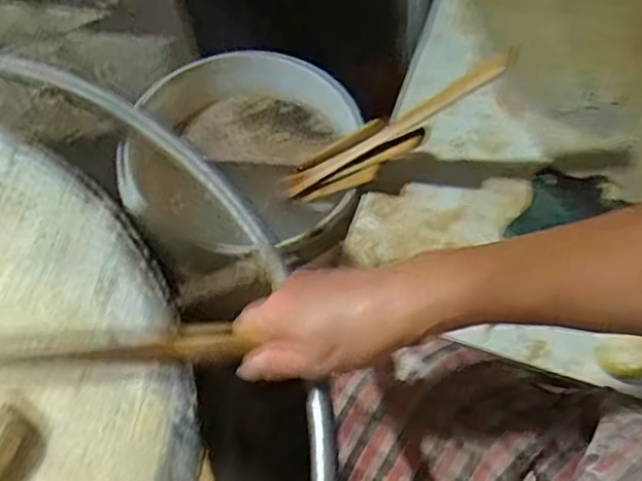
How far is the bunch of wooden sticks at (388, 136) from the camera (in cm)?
65.3
